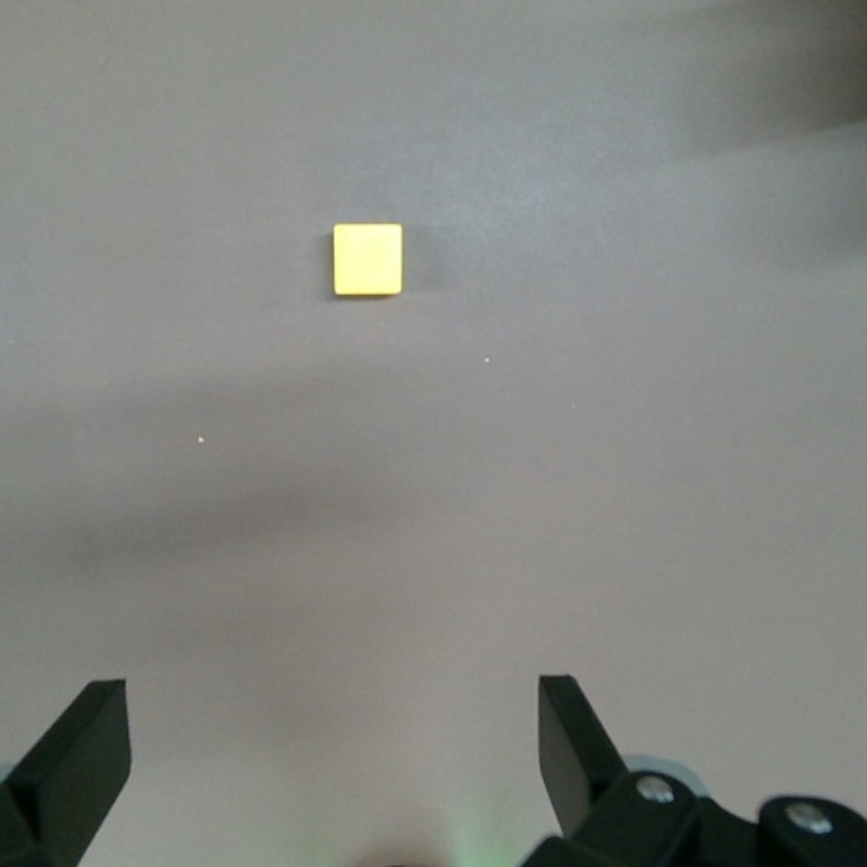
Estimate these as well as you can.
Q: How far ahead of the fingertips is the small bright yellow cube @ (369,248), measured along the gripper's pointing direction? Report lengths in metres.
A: 0.366 m
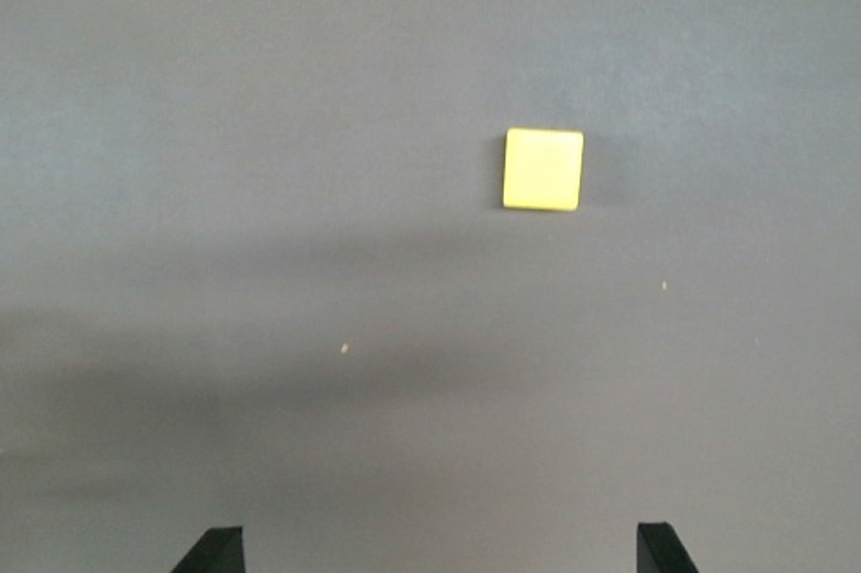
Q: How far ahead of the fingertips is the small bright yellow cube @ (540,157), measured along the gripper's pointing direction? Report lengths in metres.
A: 0.283 m
